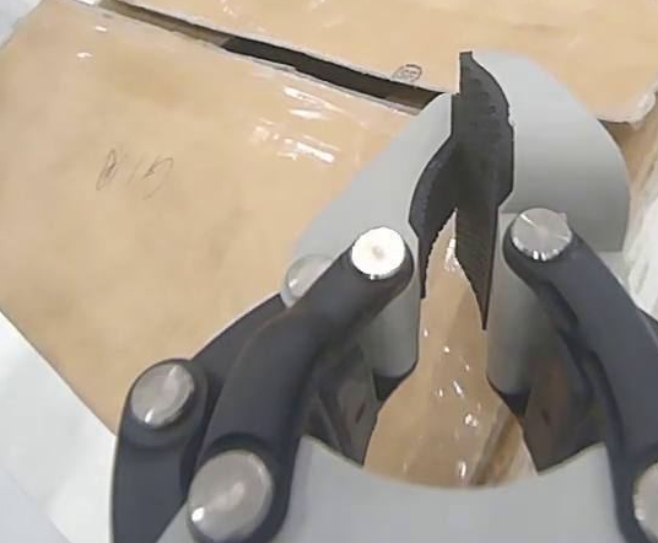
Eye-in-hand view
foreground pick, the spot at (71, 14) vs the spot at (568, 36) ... The spot at (568, 36).
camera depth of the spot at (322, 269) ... 0.090 m.
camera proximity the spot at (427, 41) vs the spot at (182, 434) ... The spot at (182, 434).
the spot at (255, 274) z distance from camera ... 0.189 m.
